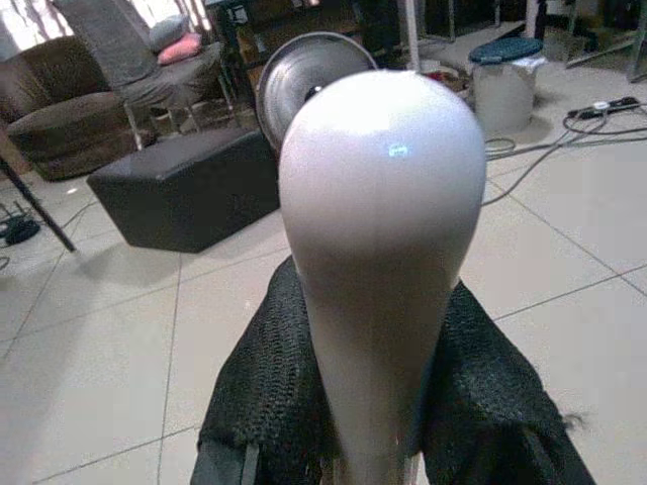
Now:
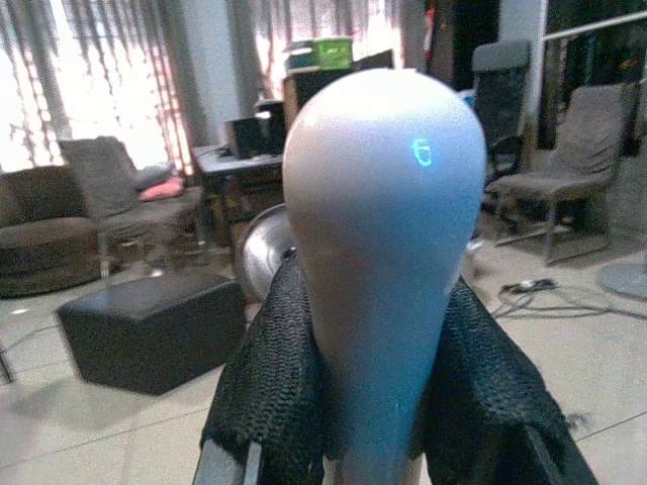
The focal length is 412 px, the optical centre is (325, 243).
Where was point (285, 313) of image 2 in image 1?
on the gripper
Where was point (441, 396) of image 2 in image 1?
on the gripper
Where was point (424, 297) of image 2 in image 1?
on the gripper
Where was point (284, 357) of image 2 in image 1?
on the gripper
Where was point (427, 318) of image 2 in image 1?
on the gripper
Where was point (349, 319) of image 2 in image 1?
on the gripper
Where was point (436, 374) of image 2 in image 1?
on the gripper
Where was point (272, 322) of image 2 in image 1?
on the gripper
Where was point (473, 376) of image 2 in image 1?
on the gripper
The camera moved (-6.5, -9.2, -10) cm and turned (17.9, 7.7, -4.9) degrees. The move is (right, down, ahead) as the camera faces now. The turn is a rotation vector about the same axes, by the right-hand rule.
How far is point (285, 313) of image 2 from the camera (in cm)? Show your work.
In image 1: it moves with the camera, so can't triangulate
Estimated depth ≈ 6.9 cm
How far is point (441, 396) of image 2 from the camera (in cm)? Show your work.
In image 1: it moves with the camera, so can't triangulate
Estimated depth ≈ 6.8 cm
